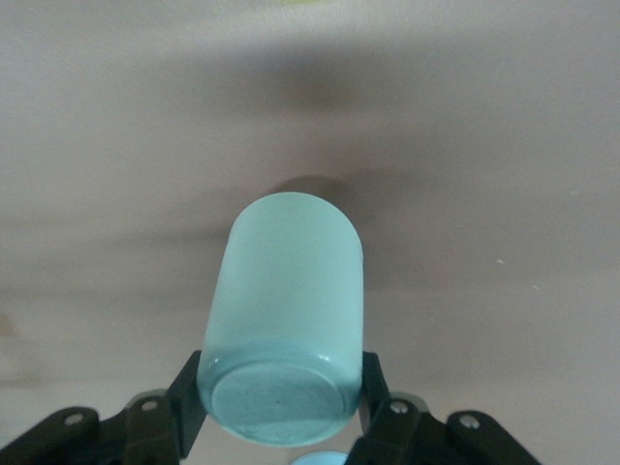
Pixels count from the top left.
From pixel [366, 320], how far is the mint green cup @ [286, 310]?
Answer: 14.0 centimeters
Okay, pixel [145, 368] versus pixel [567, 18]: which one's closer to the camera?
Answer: Pixel [567, 18]
